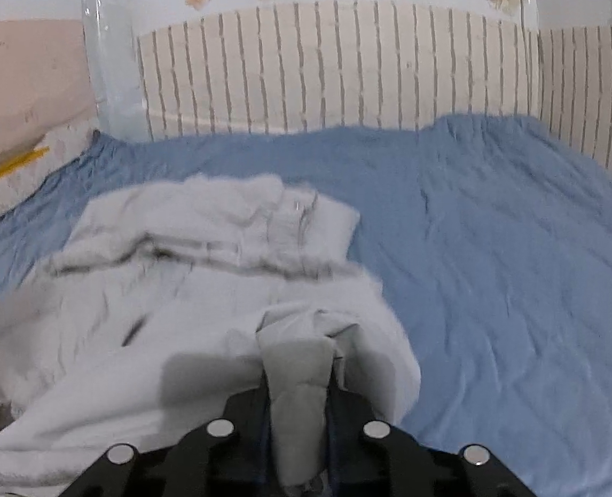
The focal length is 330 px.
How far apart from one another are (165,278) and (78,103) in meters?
1.286

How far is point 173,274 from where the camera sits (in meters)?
0.367

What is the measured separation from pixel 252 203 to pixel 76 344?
11.28 inches

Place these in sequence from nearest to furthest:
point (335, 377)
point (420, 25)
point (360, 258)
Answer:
point (335, 377)
point (360, 258)
point (420, 25)

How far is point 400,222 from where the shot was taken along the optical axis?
547 mm

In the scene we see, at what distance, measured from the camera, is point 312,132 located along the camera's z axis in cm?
121.4

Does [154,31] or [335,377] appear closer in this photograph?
[335,377]

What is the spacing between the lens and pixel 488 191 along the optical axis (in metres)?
0.668

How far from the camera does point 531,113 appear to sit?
1.145 metres

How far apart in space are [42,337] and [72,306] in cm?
5.8

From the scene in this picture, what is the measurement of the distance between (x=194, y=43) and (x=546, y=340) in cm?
156.8

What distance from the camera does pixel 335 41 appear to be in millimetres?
1176

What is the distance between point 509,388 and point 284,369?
25.2 cm

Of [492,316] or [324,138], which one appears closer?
[492,316]

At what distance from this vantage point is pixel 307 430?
0.086 meters

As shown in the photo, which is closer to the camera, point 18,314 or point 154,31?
point 18,314

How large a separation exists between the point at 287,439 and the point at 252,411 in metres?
0.014

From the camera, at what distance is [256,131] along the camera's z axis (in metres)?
1.395

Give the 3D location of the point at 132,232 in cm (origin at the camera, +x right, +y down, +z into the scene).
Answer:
(-23.7, -2.6, 40.3)

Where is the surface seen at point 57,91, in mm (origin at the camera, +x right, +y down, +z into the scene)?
(-989, -673, 928)

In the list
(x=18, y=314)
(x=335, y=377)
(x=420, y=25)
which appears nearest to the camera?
(x=335, y=377)

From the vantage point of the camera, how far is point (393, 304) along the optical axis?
1.199 feet

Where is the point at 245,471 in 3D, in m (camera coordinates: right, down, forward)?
(-0.013, 0.050, 0.060)
